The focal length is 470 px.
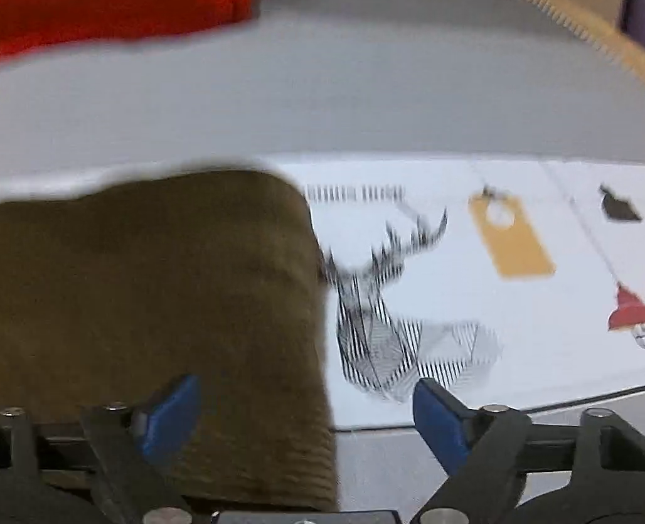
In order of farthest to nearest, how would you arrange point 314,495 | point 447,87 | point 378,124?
point 447,87 → point 378,124 → point 314,495

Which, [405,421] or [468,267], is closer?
[405,421]

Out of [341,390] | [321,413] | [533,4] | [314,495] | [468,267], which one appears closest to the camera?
[314,495]

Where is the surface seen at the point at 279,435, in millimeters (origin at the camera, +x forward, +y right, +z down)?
(240, -23, 93)

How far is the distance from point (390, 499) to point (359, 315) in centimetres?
14.5

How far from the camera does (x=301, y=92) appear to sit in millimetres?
629

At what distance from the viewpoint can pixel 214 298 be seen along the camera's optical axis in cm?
29.8

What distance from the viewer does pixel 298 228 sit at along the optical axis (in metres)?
0.346

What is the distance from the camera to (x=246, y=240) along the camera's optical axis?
32.1cm

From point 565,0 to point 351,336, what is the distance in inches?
52.91

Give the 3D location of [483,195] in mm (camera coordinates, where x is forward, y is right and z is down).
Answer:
(473, 169, -70)

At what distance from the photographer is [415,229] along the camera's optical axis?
431 mm

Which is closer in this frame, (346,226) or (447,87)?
(346,226)

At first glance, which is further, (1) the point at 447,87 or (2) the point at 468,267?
(1) the point at 447,87

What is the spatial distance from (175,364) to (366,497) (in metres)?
0.142

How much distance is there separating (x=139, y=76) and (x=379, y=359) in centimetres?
61.3

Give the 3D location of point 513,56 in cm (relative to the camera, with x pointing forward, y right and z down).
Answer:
(80.1, 37.1, -40.1)

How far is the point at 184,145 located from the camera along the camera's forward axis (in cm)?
52.9

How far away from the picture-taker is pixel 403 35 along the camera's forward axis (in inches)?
32.78

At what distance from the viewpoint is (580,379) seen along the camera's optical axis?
1.041 ft

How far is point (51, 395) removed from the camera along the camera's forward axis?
0.245 m

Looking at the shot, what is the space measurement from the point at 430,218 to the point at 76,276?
12.47 inches

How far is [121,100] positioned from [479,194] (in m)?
0.512
